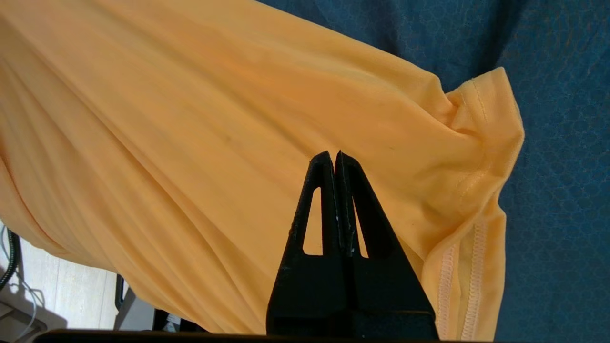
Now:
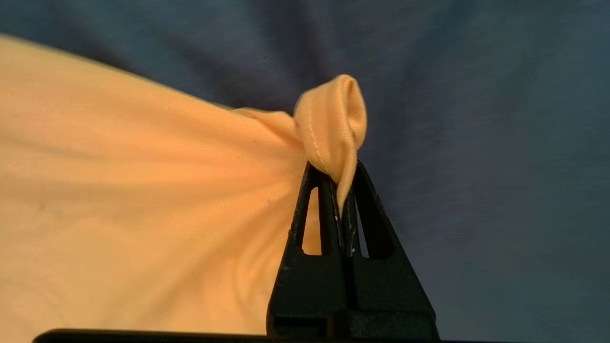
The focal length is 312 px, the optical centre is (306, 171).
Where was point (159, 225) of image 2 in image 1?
[382, 138]
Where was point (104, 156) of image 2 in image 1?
[356, 78]
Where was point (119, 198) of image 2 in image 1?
[357, 112]
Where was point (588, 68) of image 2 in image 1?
out of view
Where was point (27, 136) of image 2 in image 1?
[298, 54]
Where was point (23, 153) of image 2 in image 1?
[291, 65]
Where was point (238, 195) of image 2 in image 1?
[453, 126]
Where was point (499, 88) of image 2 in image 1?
out of view
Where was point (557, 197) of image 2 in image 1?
out of view
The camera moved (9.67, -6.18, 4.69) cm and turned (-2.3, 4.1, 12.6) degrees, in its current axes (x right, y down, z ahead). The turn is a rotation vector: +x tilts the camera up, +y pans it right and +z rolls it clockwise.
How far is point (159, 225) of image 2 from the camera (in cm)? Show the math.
In image 1: (382, 138)
Lens distortion: small
Without the rotation = (382, 138) rotated by (2.3, -4.1, -12.6) degrees = (349, 113)
Shift in x = 349 − 159 = 190 px
Pixels from centre = 349 − 306 = 43 px
Depth = (focal length × move right − pixels from centre × move ahead) ÷ shift = (312 × 9.67 − 43 × 4.69) ÷ 190 = (3017.04 − 201.67) ÷ 190 = 2815.37 ÷ 190 = 14.8 cm
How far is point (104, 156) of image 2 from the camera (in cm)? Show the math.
In image 1: (356, 78)
Lens distortion: small
Without the rotation = (356, 78) rotated by (2.3, -4.1, -12.6) degrees = (311, 59)
Shift in x = 311 − 104 = 207 px
Pixels from centre = 311 − 306 = 5 px
Depth = (focal length × move right − pixels from centre × move ahead) ÷ shift = (312 × 9.67 − 5 × 4.69) ÷ 207 = (3017.04 − 23.45) ÷ 207 = 2993.59 ÷ 207 = 14.5 cm
